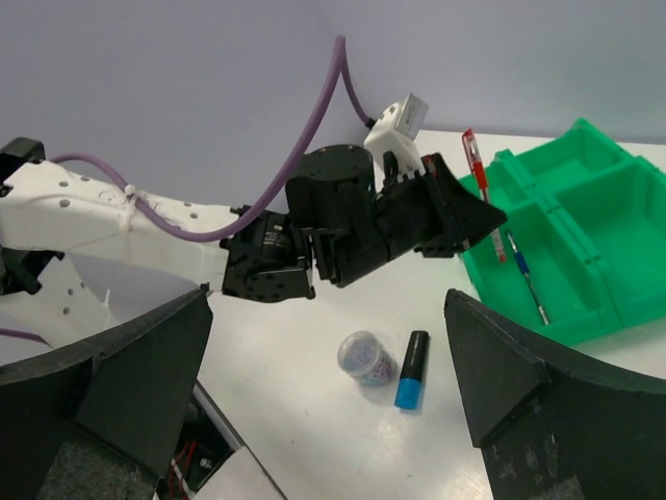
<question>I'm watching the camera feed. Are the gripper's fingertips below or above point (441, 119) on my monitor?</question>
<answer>below</answer>
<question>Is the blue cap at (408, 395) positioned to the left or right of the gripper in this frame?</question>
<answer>right</answer>
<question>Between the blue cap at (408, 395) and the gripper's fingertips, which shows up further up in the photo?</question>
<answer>the gripper's fingertips</answer>
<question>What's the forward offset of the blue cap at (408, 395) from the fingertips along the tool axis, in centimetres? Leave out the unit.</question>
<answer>9.5</answer>
